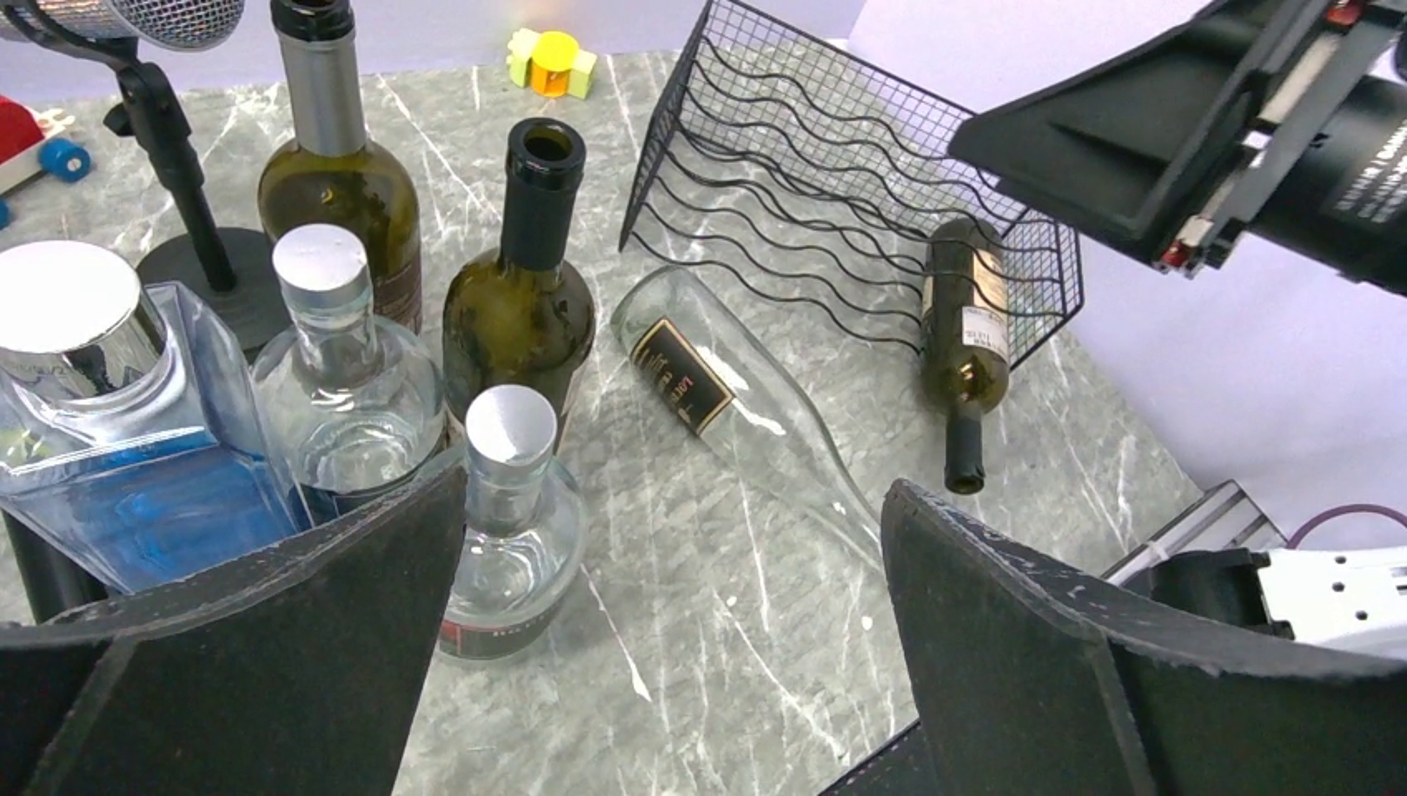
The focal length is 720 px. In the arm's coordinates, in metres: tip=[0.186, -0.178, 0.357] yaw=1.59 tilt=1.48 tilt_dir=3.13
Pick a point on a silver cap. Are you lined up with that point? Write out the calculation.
Silver cap: pixel (80, 322)
Where the gripper would land if lowered straight down: (504, 734)
Gap right in the picture ~ -0.135 m
Gap up in the picture ~ 0.038 m
Picture right, in the arm's axes = (cos(yaw), sin(yaw)) = (cos(1.59), sin(1.59)) = (-0.019, 1.000)
Picture up, in the arm's axes = (-sin(yaw), cos(yaw)) = (-1.000, -0.019)
Move = gap right * picture right + gap up * picture up = -0.135 * (-0.019, 1.000) + 0.038 * (-1.000, -0.019) = (-0.035, -0.136) m
Goal = tip + move = (0.186, -0.178) + (-0.035, -0.136) = (0.151, -0.314) m
Length of the move = sqrt((-0.035)**2 + (-0.136)**2) = 0.140 m
Lined up (within 0.02 m)? 0.140 >= 0.02, so no
